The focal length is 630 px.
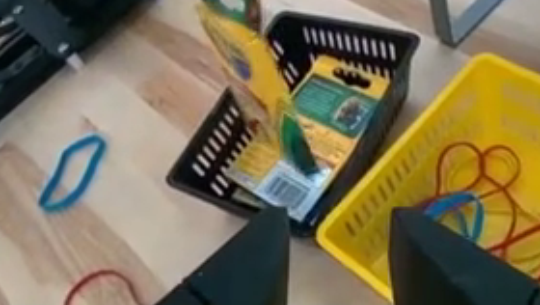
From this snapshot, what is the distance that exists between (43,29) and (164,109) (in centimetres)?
16.2

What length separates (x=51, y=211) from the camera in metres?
0.501

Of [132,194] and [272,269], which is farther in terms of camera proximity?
[132,194]

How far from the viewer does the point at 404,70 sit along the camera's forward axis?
15.51 inches

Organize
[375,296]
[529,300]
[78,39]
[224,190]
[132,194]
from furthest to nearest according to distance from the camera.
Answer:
[78,39], [132,194], [224,190], [375,296], [529,300]

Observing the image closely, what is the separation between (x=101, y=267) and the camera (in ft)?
1.485

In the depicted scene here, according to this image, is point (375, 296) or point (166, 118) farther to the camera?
point (166, 118)

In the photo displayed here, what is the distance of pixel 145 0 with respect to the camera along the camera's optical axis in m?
0.619

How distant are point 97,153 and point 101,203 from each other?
51 mm

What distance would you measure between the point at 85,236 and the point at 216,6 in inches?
9.16

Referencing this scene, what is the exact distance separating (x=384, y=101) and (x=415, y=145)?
0.041m

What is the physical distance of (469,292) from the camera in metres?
0.073

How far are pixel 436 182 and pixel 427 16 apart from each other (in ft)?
0.517

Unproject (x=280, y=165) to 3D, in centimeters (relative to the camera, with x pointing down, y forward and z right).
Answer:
(0.8, 41.8, 0.7)

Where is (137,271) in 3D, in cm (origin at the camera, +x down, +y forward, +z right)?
(8.2, 44.1, -9.1)

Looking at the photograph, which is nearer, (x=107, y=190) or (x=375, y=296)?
(x=375, y=296)

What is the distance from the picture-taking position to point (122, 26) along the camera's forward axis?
1.995ft

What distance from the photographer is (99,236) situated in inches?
18.49

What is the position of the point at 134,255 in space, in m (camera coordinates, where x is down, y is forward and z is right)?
(0.073, 0.450, -0.096)

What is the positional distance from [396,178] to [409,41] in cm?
9.7

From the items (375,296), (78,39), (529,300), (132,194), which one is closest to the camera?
(529,300)

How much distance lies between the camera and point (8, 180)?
53.8 cm

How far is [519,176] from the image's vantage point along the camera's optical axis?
0.375 m
